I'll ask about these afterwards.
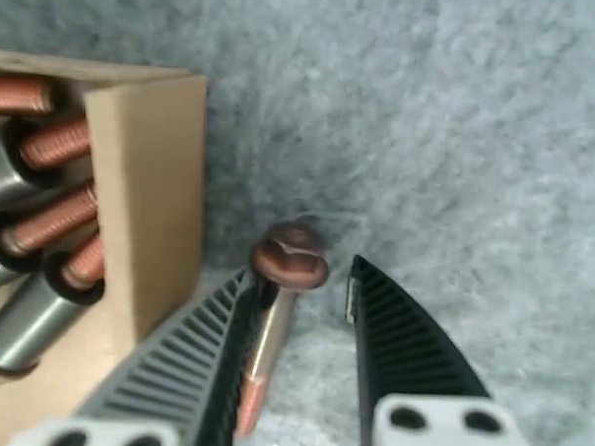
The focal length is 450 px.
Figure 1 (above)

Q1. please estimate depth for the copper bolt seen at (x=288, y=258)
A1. roughly 11.4 cm

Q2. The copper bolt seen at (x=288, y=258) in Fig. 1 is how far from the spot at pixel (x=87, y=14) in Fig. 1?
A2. roughly 8.0 cm

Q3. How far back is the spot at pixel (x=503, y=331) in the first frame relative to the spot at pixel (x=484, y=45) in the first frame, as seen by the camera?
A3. roughly 3.4 cm

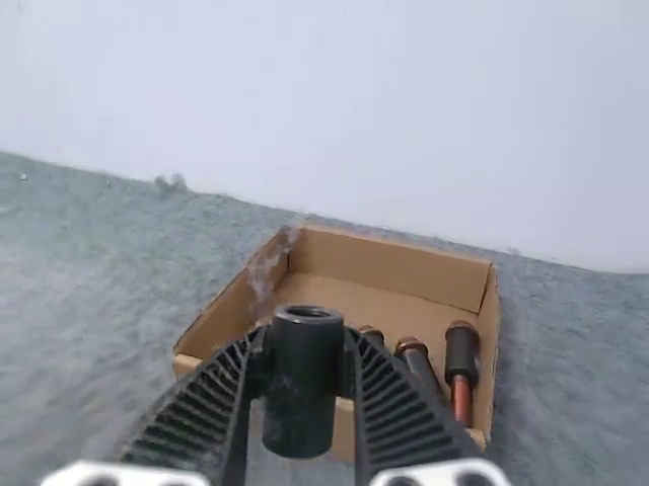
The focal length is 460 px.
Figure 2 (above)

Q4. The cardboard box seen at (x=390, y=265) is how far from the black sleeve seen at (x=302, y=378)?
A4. roughly 25.0 cm

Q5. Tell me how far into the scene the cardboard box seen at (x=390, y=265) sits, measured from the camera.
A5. roughly 35.5 cm

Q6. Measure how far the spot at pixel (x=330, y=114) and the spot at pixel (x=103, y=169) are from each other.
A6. roughly 29.6 cm

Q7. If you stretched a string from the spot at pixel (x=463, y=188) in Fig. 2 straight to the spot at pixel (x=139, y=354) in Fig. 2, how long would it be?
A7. roughly 30.3 cm

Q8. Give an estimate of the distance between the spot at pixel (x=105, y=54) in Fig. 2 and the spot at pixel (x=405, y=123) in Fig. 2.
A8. roughly 31.0 cm

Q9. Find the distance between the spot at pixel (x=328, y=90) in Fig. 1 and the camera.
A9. roughly 11.7 cm

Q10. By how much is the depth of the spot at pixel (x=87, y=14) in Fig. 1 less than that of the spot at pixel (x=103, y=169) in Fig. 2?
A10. 43.6 cm

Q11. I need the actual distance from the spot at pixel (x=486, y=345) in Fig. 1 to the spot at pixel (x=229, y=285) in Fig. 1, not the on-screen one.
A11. roughly 8.9 cm

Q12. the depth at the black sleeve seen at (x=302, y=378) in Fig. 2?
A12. roughly 11.2 cm

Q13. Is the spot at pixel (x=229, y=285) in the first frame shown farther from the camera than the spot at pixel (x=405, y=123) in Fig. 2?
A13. nope

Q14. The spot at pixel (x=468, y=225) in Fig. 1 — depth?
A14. roughly 13.0 cm

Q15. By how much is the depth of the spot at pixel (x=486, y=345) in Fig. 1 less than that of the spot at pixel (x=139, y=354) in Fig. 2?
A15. 13.9 cm

